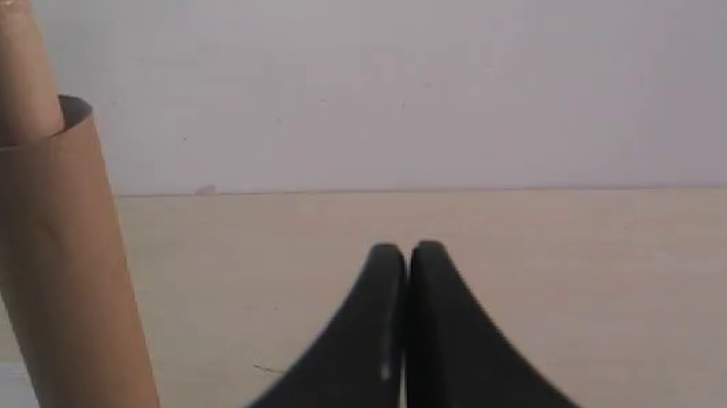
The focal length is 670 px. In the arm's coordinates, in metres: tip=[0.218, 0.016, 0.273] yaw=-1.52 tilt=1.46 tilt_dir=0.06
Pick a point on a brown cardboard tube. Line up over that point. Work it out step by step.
Brown cardboard tube: pixel (48, 214)
Where the gripper would land: below the picture
Error right in the picture ≈ -0.141 m
Error up in the picture ≈ 0.119 m
Picture right, in the arm's axes = (cos(yaw), sin(yaw)) = (cos(-1.52), sin(-1.52)) = (0.051, -0.999)
Picture up, in the arm's axes = (-sin(yaw), cos(yaw)) = (0.999, 0.051)
Move = error right × picture right + error up × picture up = -0.141 × (0.051, -0.999) + 0.119 × (0.999, 0.051) = (0.112, 0.147) m
Target = tip + move = (0.218, 0.016) + (0.112, 0.147) = (0.330, 0.163) m
Distance to move = √(0.112² + 0.147²) = 0.185 m
Lined up already (within 0.02 m)? 0.185 ≥ 0.02, so no
